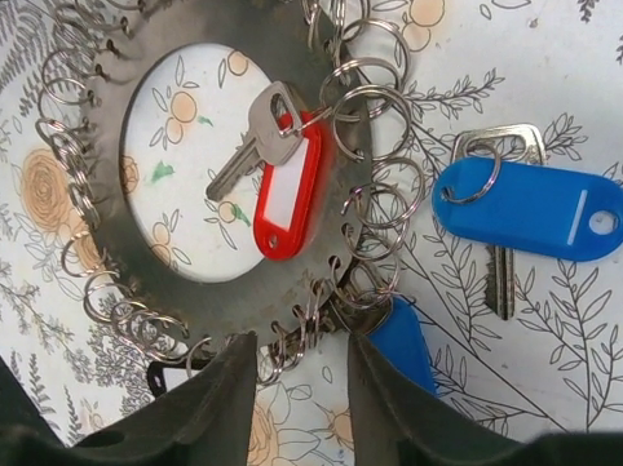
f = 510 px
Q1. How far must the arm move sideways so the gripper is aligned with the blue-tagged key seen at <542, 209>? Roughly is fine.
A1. Right: 6 centimeters

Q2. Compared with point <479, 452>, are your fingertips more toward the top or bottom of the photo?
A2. Top

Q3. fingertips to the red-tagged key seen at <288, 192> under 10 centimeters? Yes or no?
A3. Yes

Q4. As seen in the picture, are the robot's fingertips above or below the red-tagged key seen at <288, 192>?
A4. Below

